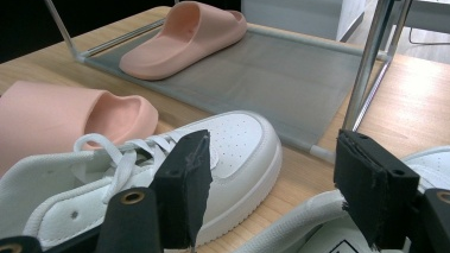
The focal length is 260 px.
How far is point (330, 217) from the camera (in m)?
0.119
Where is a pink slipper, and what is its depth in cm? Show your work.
Location: (202, 29)
Opposite edges: (120, 67), (230, 11)
Size in pixels = sqrt((230 - 120)**2 + (67 - 11)**2) = 123 px
Real size ~ 21.1 cm
Distance = focal length * real size / size in pixels = 260 * 21.1 / 123 = 44.6 cm
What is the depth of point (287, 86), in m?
0.375
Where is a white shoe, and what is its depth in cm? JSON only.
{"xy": [56, 201], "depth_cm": 12.4}
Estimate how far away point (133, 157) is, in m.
0.172
